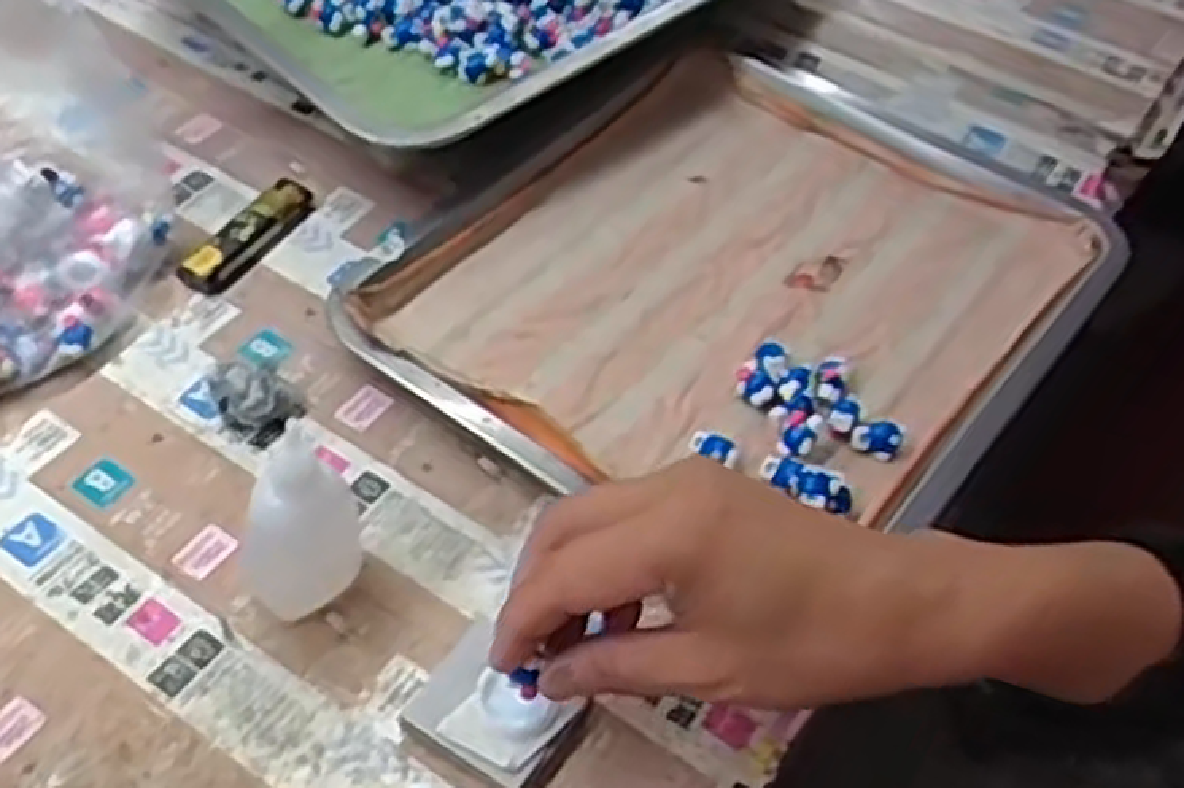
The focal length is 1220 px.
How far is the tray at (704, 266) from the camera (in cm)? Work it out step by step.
Opposite edges: (331, 316), (1127, 246)
Actual size: about 37.3 cm
Size in the image = sqrt((1127 - 331)^2 + (316 - 246)^2) = 799 px
Depth = focal length * actual size / size in the image = 1220 * 37.3 / 799 = 57.0 cm
